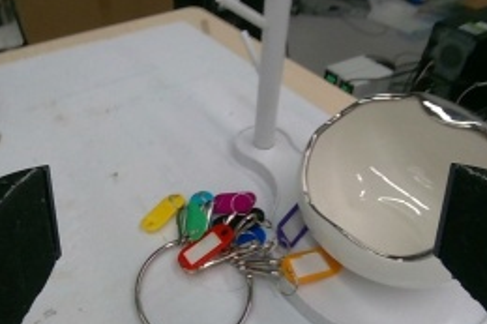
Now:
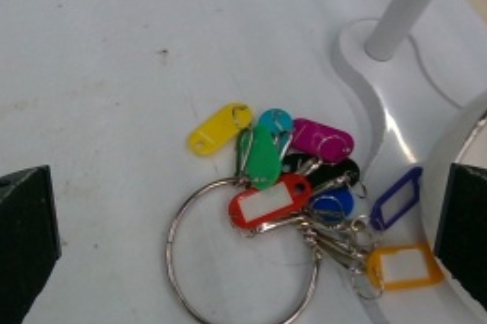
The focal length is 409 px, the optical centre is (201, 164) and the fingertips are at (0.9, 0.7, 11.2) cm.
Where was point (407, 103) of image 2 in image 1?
[287, 168]
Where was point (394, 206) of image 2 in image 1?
[293, 229]
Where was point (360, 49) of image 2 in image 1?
[251, 145]
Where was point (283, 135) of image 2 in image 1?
[208, 204]
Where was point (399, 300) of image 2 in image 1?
[314, 289]
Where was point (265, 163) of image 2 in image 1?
[197, 222]
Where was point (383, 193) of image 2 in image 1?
[280, 221]
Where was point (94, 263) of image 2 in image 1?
[80, 321]
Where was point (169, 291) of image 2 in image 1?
out of view
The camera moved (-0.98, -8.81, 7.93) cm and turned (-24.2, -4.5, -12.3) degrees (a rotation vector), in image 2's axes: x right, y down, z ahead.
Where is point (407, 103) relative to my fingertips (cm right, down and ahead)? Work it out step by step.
Match in image 1: (287, 168)
Lens distortion: small
Corrected for the turn = (287, 168) rotated by (24.2, 4.5, 12.3) degrees = (347, 10)
Shift in y = 10 - 103 = -93 px
Pixels from centre = 10 - 164 = -154 px
Depth = (focal length * move down - pixels from centre * move ahead) / shift = (409 * (-8.81) - (-154) * 7.93) / (-93) = (-3603.29 - (-1221.22)) / (-93) = -2382.07 / (-93) = 25.6 cm
Right of the camera = (x - centre x) * depth / focal length = (407 - 201) * 25.6 / 409 = 12.9 cm
Down from the camera = (y - centre y) * depth / focal length = (103 - 164) * 25.6 / 409 = -3.8 cm
Offset = (right, down, depth) - fingertips = (12.9, -3.8, 25.6) - (0.9, 0.7, 11.2) = (12.0, -4.5, 14.4) cm
Between the fingers? no
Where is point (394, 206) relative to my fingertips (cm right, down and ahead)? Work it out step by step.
Match in image 1: (293, 229)
Lens distortion: small
Corrected for the turn = (293, 229) rotated by (24.2, 4.5, 12.3) degrees = (331, 77)
Shift in y = 77 - 206 = -129 px
Pixels from centre = 77 - 164 = -87 px
Depth = (focal length * move down - pixels from centre * move ahead) / shift = (409 * (-8.81) - (-87) * 7.93) / (-129) = (-3603.29 - (-689.91)) / (-129) = -2913.38 / (-129) = 22.6 cm
Right of the camera = (x - centre x) * depth / focal length = (394 - 201) * 22.6 / 409 = 10.7 cm
Down from the camera = (y - centre y) * depth / focal length = (206 - 164) * 22.6 / 409 = 2.3 cm
Offset = (right, down, depth) - fingertips = (10.7, 2.3, 22.6) - (0.9, 0.7, 11.2) = (9.8, 1.6, 11.4) cm
Between the fingers? no
